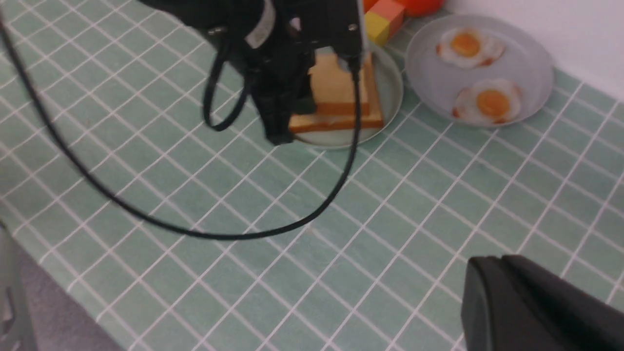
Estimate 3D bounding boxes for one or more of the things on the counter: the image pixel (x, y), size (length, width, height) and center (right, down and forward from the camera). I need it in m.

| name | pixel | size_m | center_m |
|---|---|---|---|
| gray plate | [525, 62] | [0.188, 0.165, 0.021] | [0.223, -0.146, 0.595] |

